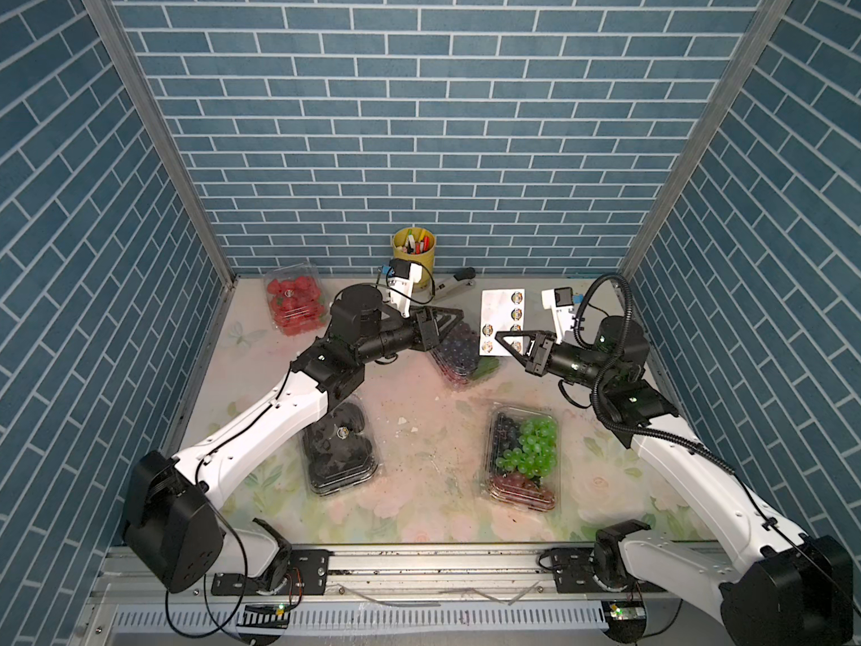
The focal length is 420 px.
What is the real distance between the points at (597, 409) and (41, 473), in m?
0.830
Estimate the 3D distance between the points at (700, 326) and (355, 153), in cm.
89.2
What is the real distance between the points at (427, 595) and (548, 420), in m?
0.400
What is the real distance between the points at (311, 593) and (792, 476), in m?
0.865
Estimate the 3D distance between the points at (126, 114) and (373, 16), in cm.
53.0
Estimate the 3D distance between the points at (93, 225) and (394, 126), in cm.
61.8
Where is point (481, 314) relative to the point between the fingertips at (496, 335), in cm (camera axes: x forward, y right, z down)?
1.3, -2.4, -3.7
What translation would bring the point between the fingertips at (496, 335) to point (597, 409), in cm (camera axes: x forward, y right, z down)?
-14.3, 11.5, 9.7
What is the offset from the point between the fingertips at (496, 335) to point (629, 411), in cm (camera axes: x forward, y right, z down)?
-16.7, 14.7, 9.4
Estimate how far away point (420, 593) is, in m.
0.743
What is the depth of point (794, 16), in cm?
73.1
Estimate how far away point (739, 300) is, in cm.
84.7
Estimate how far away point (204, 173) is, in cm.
100.8
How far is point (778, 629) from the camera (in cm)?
38.8
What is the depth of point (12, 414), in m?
0.587
